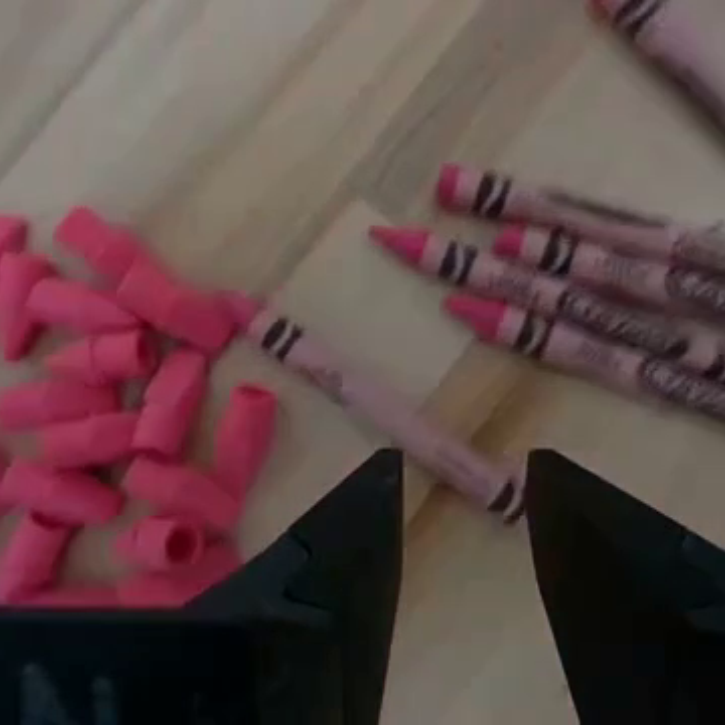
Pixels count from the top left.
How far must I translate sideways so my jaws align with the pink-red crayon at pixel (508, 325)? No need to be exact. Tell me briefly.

It's 1cm right.

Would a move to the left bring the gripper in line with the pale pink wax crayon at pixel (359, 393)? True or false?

true

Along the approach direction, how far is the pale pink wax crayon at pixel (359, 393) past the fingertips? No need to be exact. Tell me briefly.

Roughly 4cm.

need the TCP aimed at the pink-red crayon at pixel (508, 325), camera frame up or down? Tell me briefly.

That's a move up.

